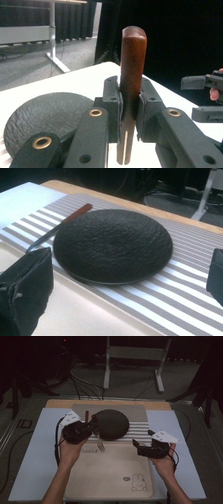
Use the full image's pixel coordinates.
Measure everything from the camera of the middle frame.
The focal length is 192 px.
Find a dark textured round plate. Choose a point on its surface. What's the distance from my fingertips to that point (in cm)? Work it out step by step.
Where the fingertips would meet: at (125, 259), depth ~ 11.2 cm
Dark textured round plate: at (113, 245), depth ~ 35.0 cm
Forward = object depth - fingertip depth = 35.0 - 11.2 = 23.8 cm
Right of the fingertips ~ -0.4 cm
Down from the fingertips ~ -1.2 cm
Straight-line distance = sqrt(forward**2 + right**2 + down**2) = sqrt(23.8**2 + (-0.4)**2 + (-1.2)**2) = 23.8 cm
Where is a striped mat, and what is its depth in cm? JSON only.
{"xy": [197, 275], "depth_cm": 30.5}
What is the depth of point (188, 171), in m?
1.492
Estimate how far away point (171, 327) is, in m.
0.239
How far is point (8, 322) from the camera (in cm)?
6.2
